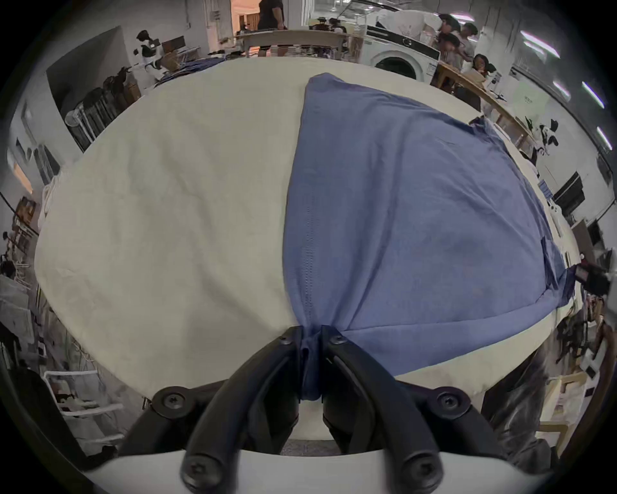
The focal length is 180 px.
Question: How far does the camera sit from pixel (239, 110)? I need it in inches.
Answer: Approximately 8.1 in

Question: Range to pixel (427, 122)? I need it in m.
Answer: Approximately 0.221 m

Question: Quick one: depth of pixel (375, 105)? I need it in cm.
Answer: Approximately 22.6 cm

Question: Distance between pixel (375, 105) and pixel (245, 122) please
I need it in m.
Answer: Approximately 0.205 m

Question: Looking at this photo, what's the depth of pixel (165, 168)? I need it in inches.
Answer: Approximately 6.0 in

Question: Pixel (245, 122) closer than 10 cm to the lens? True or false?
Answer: False

